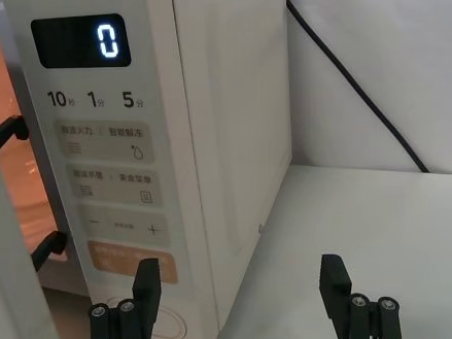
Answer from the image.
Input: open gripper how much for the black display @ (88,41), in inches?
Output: approximately 0.9 in
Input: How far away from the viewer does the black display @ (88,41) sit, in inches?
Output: approximately 7.4 in
